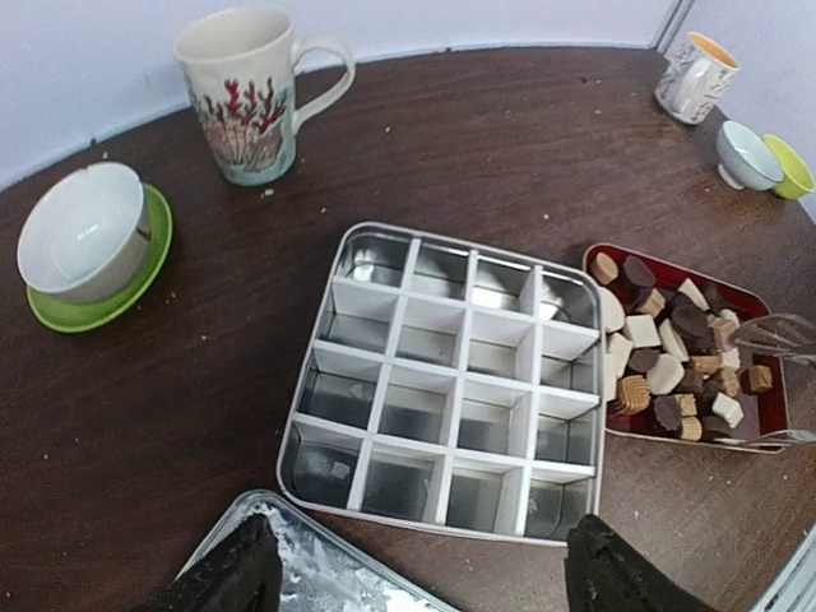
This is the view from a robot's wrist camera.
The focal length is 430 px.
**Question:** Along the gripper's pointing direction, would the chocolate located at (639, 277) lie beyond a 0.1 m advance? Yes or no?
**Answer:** Yes

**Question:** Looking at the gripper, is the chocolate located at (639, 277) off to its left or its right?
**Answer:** right

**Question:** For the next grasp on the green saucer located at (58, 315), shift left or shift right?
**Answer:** left

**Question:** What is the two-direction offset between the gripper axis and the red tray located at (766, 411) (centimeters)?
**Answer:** right: 33.5; down: 12.7

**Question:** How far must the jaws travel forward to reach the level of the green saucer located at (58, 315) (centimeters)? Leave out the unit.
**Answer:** 17.2

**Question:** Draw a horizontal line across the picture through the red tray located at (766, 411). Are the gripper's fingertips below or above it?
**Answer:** Below

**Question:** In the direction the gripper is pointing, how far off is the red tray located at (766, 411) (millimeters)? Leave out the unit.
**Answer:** 193

